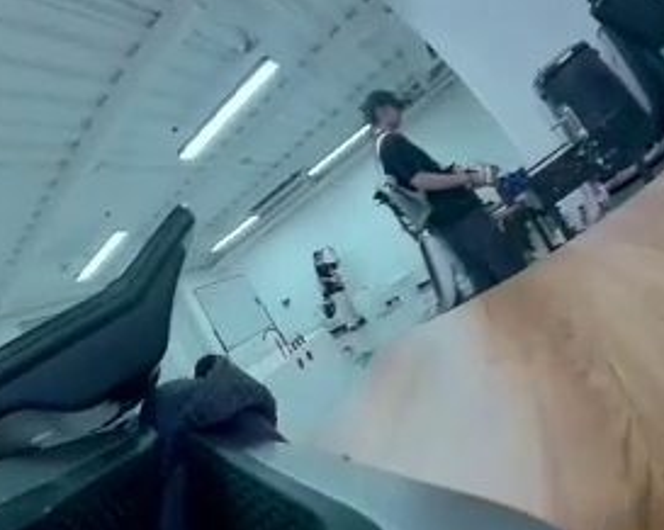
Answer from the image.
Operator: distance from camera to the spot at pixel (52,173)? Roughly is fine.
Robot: 2.4 metres
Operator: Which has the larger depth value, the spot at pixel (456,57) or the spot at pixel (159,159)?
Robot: the spot at pixel (159,159)
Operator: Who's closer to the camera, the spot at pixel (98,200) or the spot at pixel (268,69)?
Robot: the spot at pixel (268,69)
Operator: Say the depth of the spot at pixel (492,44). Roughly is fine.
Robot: 2.8 metres
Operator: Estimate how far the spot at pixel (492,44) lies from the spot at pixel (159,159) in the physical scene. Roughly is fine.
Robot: 3.2 metres
